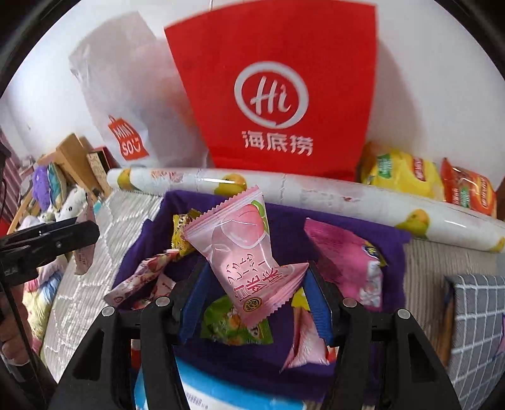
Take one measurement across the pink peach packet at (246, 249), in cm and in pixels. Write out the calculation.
Actual size ≈ 6.7 cm
Endpoints: (217, 206), (283, 303)
Size in pixels = sqrt((283 - 217)^2 + (303 - 206)^2) = 117 px
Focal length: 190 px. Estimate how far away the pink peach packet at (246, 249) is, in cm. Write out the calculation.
Distance = focal length * actual size / size in pixels = 190 * 6.7 / 117 = 10.9 cm
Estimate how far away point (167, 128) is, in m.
0.254
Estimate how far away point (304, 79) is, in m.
0.155
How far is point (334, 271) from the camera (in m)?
0.167
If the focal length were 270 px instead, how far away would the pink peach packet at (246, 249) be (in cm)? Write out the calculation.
Distance = focal length * actual size / size in pixels = 270 * 6.7 / 117 = 15.5 cm
